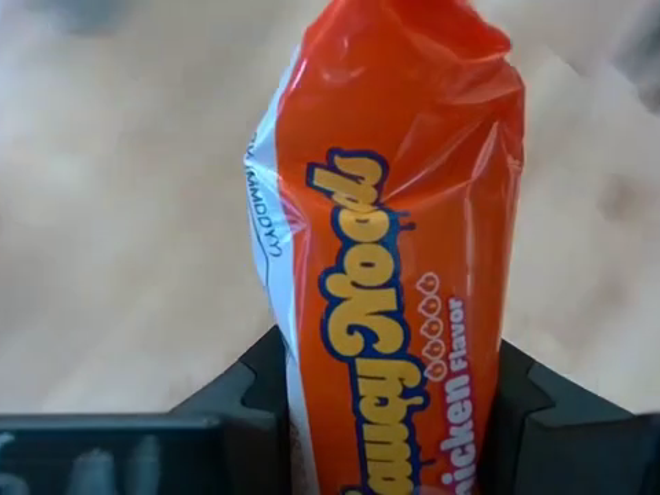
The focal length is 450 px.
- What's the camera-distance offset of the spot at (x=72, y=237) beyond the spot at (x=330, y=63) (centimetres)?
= 19.7
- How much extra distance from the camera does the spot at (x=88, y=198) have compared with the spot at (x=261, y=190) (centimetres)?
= 19.7
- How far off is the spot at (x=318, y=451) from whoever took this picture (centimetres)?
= 6.4
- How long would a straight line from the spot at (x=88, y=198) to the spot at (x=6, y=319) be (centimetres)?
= 8.1
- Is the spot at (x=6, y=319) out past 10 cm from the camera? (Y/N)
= Y
